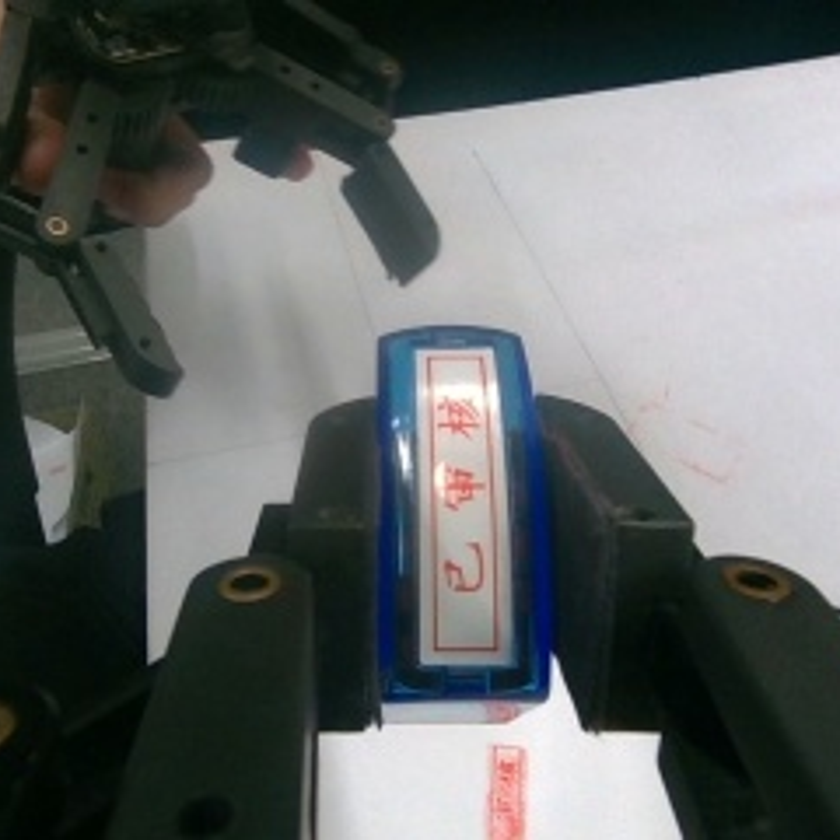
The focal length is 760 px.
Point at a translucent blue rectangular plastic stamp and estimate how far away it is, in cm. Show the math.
Pixel: (463, 519)
Endpoints: (463, 327), (463, 719)
Size in the image = 719 - 327 = 392 px
True size ≈ 4.7 cm
Distance = focal length * true size / size in the image = 760 * 4.7 / 392 = 9.1 cm
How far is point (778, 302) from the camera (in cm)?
36.3
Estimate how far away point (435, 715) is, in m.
0.088
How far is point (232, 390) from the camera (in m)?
0.341
